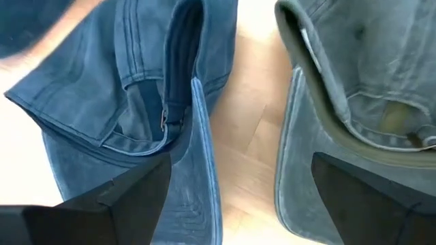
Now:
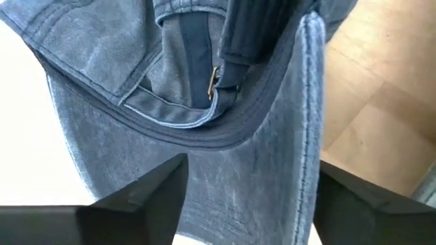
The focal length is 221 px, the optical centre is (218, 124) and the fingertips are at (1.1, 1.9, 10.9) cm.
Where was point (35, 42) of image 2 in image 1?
[37, 110]
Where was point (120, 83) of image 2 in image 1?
[99, 130]
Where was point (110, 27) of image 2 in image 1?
[90, 95]
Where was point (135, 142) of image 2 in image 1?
[112, 173]
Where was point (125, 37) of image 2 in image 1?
[101, 100]
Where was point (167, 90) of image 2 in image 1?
[134, 132]
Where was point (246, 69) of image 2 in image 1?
[184, 109]
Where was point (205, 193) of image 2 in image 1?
[170, 202]
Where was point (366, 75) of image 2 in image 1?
[255, 103]
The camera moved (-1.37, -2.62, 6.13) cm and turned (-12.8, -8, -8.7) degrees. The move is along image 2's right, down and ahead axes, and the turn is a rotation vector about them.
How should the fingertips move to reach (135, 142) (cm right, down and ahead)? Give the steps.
Match in image 1: (112, 173)
Lens distortion: small
Corrected for the turn = (112, 173) rotated by (12.8, 8, 8.7) degrees = (147, 109)
Shift in y = 109 - 142 = -33 px
Pixels from centre = 109 - 124 = -15 px
Depth = (focal length × move down - pixels from centre × move ahead) / shift = (221 × (-2.62) - (-15) × 6.13) / (-33) = (-579.02 - (-91.95)) / (-33) = -487.07 / (-33) = 14.8 cm
Right of the camera = (x - centre x) × depth / focal length = (135 - 218) × 14.8 / 221 = -5.6 cm
Down from the camera = (y - centre y) × depth / focal length = (142 - 124) × 14.8 / 221 = 1.2 cm
From the fingertips = (right, down, depth) - fingertips = (-5.6, 1.2, 14.8) - (1.1, 1.9, 10.9) = (-6.7, -0.7, 3.9) cm
Between the fingers? no
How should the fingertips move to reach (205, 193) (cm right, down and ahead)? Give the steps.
Match in image 1: (170, 202)
Lens distortion: small
Corrected for the turn = (170, 202) rotated by (12.8, 8, 8.7) degrees = (196, 144)
Shift in y = 144 - 193 = -49 px
Pixels from centre = 144 - 124 = 20 px
Depth = (focal length × move down - pixels from centre × move ahead) / shift = (221 × (-2.62) - 20 × 6.13) / (-49) = (-579.02 - 122.6) / (-49) = -701.62 / (-49) = 14.3 cm
Right of the camera = (x - centre x) × depth / focal length = (205 - 218) × 14.3 / 221 = -0.8 cm
Down from the camera = (y - centre y) × depth / focal length = (193 - 124) × 14.3 / 221 = 4.5 cm
From the fingertips = (right, down, depth) - fingertips = (-0.8, 4.5, 14.3) - (1.1, 1.9, 10.9) = (-1.9, 2.6, 3.4) cm
Between the fingers? no
